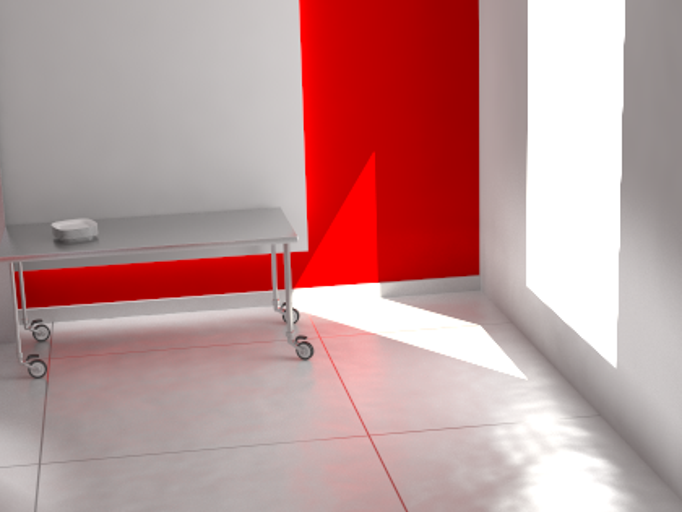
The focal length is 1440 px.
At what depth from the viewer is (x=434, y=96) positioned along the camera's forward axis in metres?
8.56

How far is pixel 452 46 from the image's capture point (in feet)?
27.9

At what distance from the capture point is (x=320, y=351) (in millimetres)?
7822

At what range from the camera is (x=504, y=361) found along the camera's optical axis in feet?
24.9

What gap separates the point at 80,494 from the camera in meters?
6.07

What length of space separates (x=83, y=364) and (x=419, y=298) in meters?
2.16

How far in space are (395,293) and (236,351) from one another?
1.34 meters

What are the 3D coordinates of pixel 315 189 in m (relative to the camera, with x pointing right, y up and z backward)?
(-0.15, 0.40, -8.58)

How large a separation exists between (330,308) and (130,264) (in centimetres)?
122

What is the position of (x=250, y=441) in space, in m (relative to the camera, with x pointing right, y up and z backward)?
(-0.42, -0.85, -6.60)

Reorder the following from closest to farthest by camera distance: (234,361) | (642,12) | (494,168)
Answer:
(642,12)
(234,361)
(494,168)

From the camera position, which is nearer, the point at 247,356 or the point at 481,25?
the point at 247,356

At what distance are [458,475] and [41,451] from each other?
1917 millimetres

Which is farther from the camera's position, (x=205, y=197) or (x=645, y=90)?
(x=205, y=197)

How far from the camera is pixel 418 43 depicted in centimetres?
846

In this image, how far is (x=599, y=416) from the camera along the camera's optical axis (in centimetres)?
678

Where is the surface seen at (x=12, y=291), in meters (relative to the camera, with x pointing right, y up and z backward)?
(-1.70, -0.18, -7.39)

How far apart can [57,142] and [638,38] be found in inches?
135

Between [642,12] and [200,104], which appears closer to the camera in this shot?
[642,12]

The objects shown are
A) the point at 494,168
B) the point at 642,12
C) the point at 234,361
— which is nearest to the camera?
the point at 642,12

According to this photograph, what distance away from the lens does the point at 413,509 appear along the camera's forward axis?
5.84 metres

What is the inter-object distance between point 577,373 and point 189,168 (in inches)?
98.4

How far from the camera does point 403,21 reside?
27.6 ft
